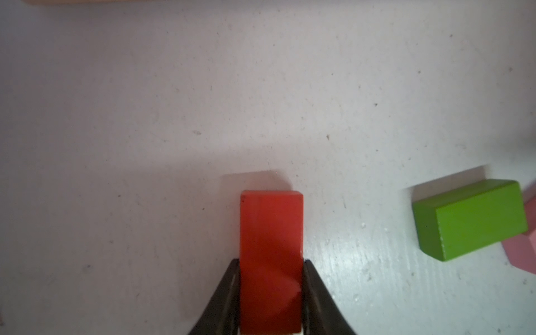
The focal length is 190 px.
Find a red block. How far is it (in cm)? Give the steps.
Position in the image: (270, 210)
Edge pixels: (239, 262), (303, 262)
Size in pixels = 303 - 239 = 64 px
Real size ≈ 2.9 cm
Depth = focal length · real size / size in pixels = 190 · 2.9 / 64 = 8.6 cm
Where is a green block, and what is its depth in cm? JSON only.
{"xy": [471, 217], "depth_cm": 10.2}
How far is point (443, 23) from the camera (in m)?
0.115
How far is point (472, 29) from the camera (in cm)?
11.8
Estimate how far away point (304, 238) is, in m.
0.103
